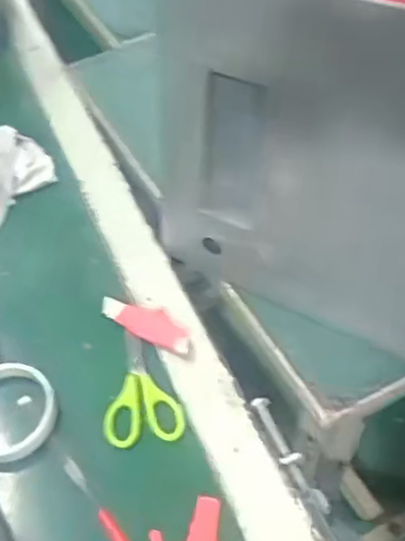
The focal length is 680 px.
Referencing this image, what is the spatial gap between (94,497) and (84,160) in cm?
38.3

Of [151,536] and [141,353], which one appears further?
[141,353]

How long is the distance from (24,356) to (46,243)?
134 mm

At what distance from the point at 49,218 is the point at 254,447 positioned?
0.325 m

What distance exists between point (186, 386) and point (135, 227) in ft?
0.615

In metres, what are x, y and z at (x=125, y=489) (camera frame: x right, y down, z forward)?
(-0.061, 0.169, 0.531)

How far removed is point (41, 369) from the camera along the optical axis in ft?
1.939

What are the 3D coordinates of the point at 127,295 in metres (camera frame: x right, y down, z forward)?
(-0.073, 0.024, 0.650)

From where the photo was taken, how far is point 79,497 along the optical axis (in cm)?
52.2

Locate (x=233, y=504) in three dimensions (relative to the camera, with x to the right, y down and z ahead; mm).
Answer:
(21, 174, 524)

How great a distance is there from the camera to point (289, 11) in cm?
43.1

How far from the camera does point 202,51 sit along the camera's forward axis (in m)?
0.481

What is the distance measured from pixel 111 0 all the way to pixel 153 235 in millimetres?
656

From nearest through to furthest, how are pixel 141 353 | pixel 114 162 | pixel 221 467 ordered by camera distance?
pixel 221 467 < pixel 141 353 < pixel 114 162

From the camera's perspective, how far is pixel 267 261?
611mm

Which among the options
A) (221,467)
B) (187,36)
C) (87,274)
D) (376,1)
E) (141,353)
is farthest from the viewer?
(87,274)

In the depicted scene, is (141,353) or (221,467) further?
(141,353)

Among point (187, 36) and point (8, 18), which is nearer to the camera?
point (187, 36)

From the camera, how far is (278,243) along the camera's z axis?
0.589 m

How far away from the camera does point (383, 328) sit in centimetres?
59.1

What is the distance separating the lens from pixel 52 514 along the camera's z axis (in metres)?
0.509

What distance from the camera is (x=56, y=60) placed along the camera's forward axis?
34.48 inches

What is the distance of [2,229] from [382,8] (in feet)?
1.472
